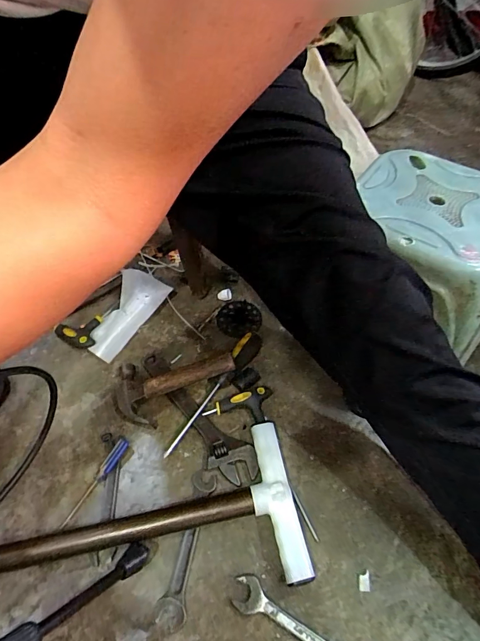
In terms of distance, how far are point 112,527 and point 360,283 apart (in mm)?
376

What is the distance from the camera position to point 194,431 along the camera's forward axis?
516 millimetres

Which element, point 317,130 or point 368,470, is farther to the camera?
point 368,470

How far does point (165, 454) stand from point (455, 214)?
470mm

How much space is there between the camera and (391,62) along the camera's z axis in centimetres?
86.6

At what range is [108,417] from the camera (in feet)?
1.762

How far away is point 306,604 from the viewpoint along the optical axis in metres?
0.404

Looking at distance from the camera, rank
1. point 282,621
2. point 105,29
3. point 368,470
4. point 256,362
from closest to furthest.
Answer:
1. point 105,29
2. point 282,621
3. point 368,470
4. point 256,362

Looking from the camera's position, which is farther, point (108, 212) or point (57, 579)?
point (57, 579)

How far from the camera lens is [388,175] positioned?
0.496 meters

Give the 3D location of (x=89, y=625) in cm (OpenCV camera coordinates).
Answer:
(-16.0, 32.4, 39.7)

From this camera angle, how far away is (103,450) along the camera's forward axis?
0.508 m

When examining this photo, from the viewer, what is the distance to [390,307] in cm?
34.9

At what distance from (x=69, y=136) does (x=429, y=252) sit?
385mm

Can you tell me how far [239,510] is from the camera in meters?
0.432

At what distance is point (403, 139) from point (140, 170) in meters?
0.949

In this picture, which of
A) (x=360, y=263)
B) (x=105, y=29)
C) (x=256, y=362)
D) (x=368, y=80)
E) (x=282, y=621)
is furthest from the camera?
(x=368, y=80)

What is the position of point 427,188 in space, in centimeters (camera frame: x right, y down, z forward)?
(23.9, -16.7, 47.5)

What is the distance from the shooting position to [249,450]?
48.7 cm

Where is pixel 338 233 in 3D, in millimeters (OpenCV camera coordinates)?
(90, -79, 342)

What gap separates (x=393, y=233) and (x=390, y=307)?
0.423 feet

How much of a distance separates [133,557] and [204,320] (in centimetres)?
34.7

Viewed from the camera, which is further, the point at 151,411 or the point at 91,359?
the point at 91,359
